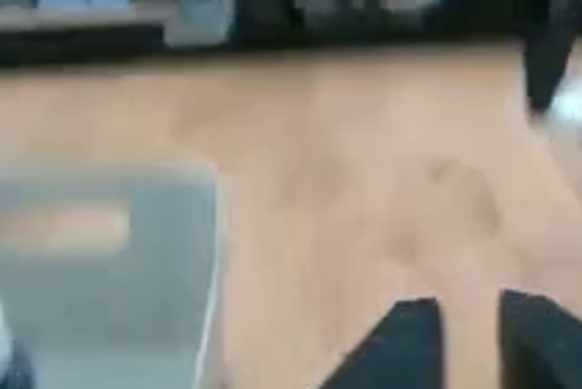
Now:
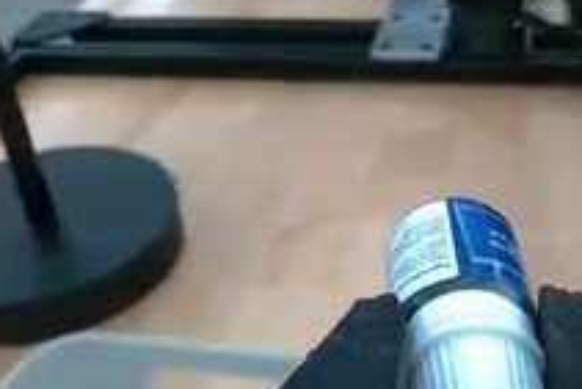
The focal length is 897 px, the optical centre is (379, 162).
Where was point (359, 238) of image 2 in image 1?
[168, 168]
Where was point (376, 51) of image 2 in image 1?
[167, 39]
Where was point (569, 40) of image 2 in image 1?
[344, 15]
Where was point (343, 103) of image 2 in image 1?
[139, 80]
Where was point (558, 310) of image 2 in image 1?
on the gripper
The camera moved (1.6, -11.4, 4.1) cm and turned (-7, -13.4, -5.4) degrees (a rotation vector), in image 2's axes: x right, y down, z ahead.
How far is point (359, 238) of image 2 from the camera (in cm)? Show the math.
In image 1: (168, 168)
Lens distortion: small
Corrected for the turn = (168, 168) rotated by (7, 13.4, 5.4) degrees = (386, 49)
Parallax in y = 49 − 238 = -189 px
Pixels from centre = 49 − 162 = -113 px
Depth = (focal length × move down − pixels from centre × move ahead) ÷ parallax = (897 × (-11.4) − (-113) × 4.1) ÷ (-189) = (-10225.8 − (-463.3)) ÷ (-189) = -9762.5 ÷ (-189) = 51.7 cm
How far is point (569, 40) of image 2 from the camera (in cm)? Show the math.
In image 1: (344, 15)
Lens distortion: small
Corrected for the turn = (344, 15) rotated by (7, 13.4, 5.4) degrees = (578, -98)
Parallax in y = -98 − 40 = -138 px
Pixels from centre = -98 − 162 = -260 px
Depth = (focal length × move down − pixels from centre × move ahead) ÷ parallax = (897 × (-11.4) − (-260) × 4.1) ÷ (-138) = (-10225.8 − (-1066)) ÷ (-138) = -9159.8 ÷ (-138) = 66.4 cm
